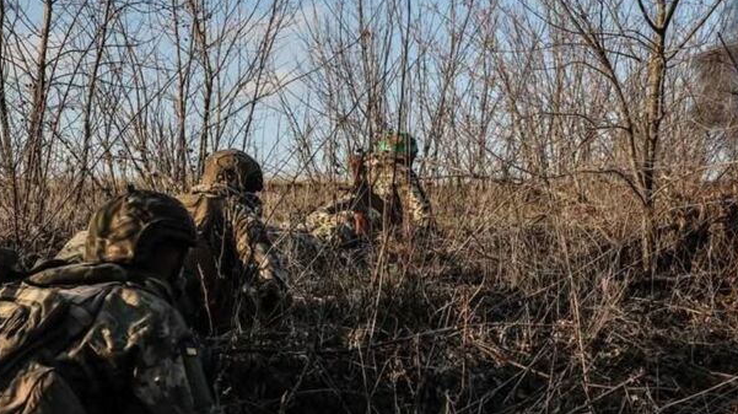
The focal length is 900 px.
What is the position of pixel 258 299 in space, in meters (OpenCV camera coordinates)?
(-0.51, 0.42, 4.14)

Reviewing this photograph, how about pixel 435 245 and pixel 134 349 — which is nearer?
pixel 134 349

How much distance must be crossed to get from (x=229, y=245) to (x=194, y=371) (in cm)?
166

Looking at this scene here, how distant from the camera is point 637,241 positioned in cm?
510

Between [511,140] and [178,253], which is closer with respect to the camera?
[178,253]

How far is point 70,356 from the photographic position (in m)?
2.52

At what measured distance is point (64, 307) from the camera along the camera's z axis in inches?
101

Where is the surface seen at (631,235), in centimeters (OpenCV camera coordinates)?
(151, 16, 509)

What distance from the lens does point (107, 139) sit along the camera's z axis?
5.75m

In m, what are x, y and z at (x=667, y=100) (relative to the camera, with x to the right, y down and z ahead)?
(2.07, -0.74, 6.14)

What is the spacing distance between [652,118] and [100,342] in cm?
361

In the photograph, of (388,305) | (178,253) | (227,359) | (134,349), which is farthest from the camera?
(388,305)

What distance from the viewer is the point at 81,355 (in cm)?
254

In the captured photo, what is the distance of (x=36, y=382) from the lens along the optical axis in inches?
95.0

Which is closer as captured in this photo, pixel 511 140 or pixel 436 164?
pixel 436 164

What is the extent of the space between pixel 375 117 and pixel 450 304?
4.01ft

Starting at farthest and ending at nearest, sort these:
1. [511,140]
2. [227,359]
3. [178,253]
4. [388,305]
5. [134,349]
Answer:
[511,140] > [388,305] > [227,359] > [178,253] > [134,349]

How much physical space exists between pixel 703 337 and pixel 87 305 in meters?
2.92

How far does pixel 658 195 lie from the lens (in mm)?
5093

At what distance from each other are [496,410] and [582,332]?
1.98ft

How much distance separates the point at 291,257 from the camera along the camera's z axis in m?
4.48

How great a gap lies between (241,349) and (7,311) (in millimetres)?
1238

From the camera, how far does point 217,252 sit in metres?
4.27
